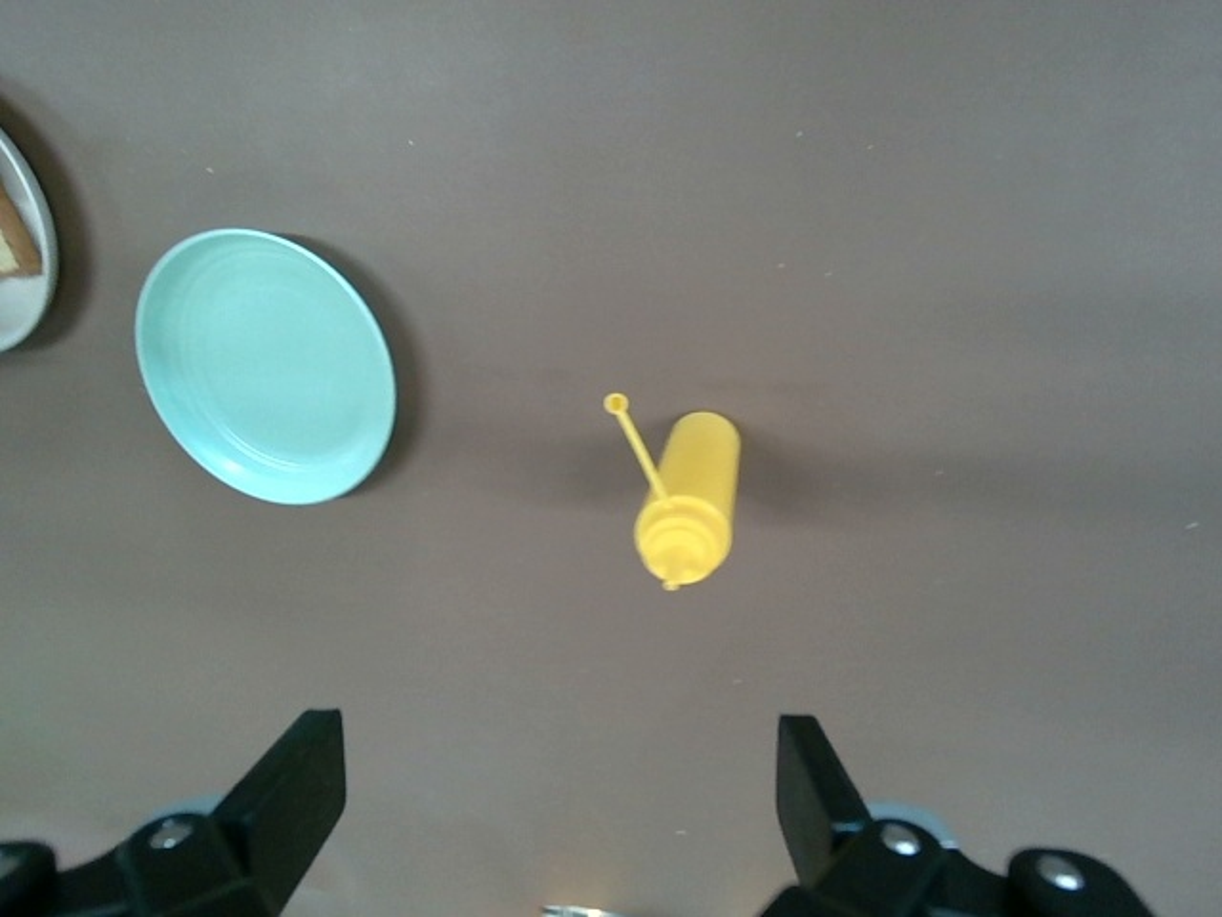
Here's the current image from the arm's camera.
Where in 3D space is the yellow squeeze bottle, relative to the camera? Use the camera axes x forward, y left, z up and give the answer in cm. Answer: (35.9, -3.3, -3.0)
